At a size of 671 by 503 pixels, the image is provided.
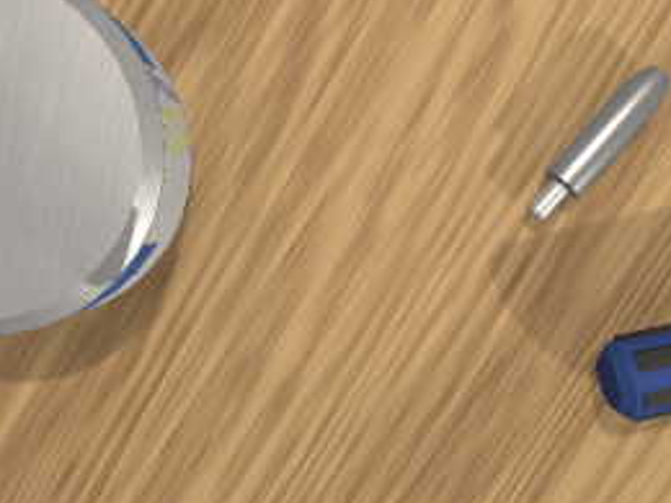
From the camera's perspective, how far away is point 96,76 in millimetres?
150

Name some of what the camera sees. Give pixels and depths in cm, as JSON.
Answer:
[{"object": "plug", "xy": [602, 138], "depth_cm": 17.3}]

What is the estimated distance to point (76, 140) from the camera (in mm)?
151

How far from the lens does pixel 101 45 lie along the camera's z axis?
15.0 centimetres

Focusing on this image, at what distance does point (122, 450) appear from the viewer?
19.1 cm

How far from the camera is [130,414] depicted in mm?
190

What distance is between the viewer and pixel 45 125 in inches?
5.95

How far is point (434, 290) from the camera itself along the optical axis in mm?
187

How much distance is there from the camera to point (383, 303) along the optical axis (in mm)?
187
